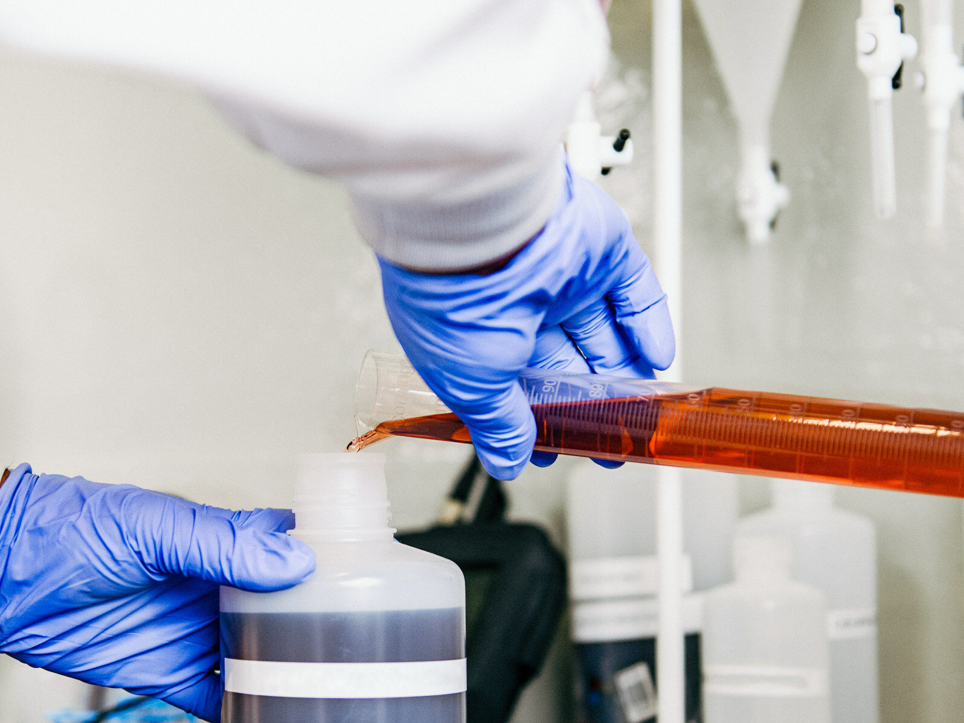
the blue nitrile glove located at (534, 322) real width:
10 centimetres.
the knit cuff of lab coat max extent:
7 centimetres.
